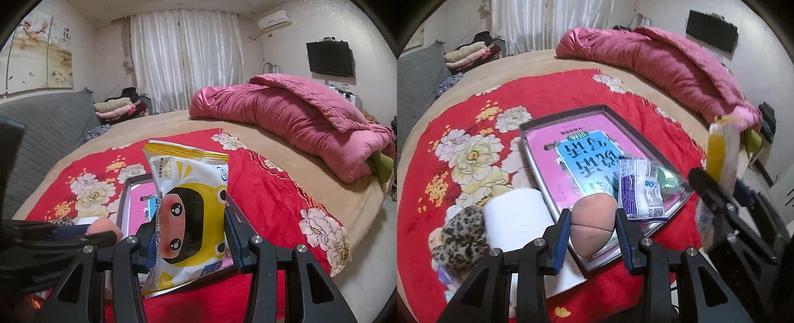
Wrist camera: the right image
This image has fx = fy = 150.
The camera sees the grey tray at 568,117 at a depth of 346 millimetres.
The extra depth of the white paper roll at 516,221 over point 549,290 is 39 millimetres.
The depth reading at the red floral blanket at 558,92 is 460 millimetres.
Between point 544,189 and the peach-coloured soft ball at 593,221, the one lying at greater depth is point 544,189.
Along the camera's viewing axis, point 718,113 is 372 millimetres out.
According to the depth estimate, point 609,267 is 176 millimetres from the camera.
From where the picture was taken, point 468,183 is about 227 millimetres away.
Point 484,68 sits 834 millimetres from the camera.
